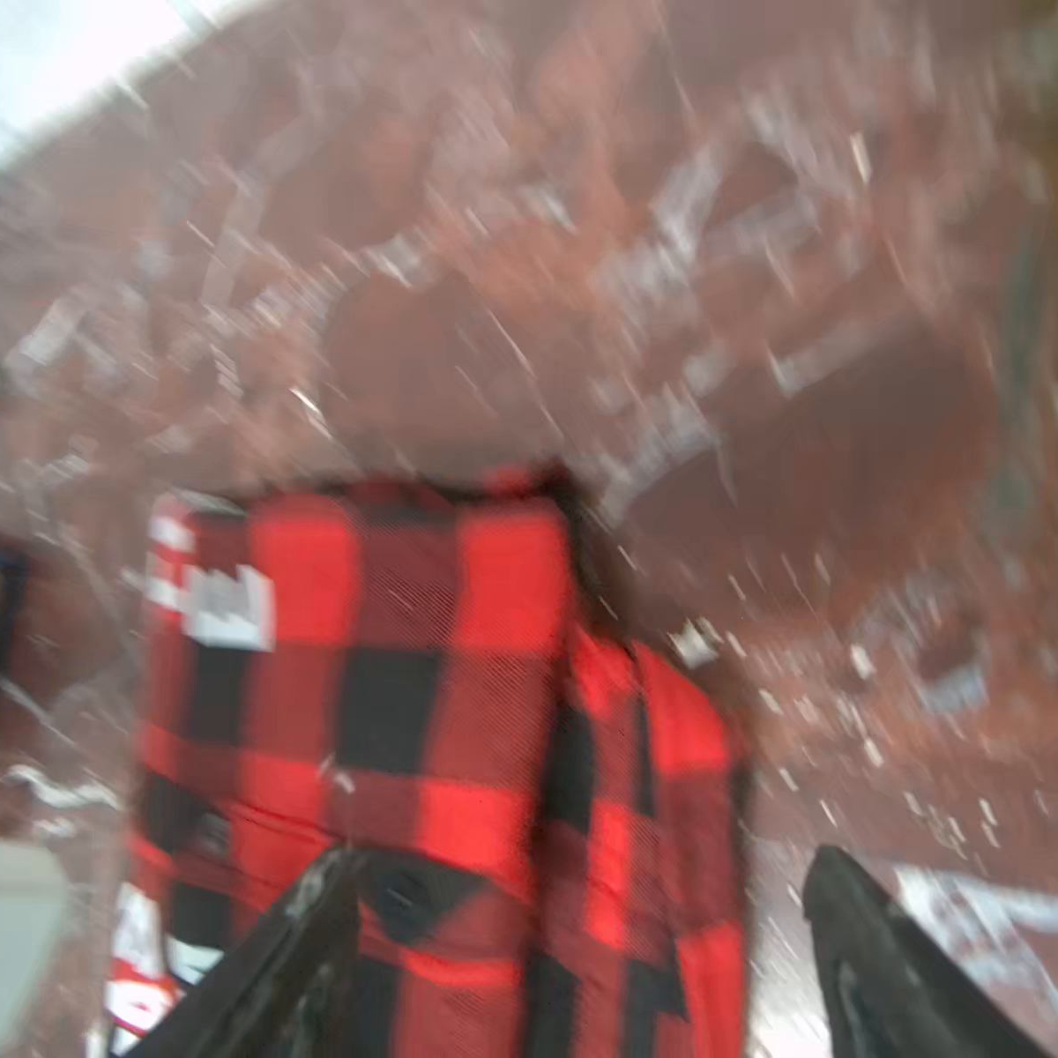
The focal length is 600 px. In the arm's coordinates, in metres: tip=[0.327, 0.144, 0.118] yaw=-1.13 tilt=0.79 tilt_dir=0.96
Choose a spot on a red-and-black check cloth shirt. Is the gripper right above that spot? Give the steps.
Red-and-black check cloth shirt: pixel (387, 699)
Where the gripper would land: (704, 777)
Gap right in the picture: about -0.098 m
Gap up in the picture: about 0.020 m
Picture right, in the arm's axes = (cos(yaw), sin(yaw)) = (cos(-1.13), sin(-1.13)) = (0.427, -0.904)
Picture up, in the arm's axes = (-sin(yaw), cos(yaw)) = (0.904, 0.427)
Move = gap right * picture right + gap up * picture up = -0.098 * (0.427, -0.904) + 0.020 * (0.904, 0.427) = (-0.024, 0.097) m
Goal = tip + move = (0.327, 0.144) + (-0.024, 0.097) = (0.303, 0.241) m
Distance to move = sqrt((-0.024)^2 + 0.097^2) = 0.100 m
Lined up (within 0.02 m)? 0.100 >= 0.02, so no
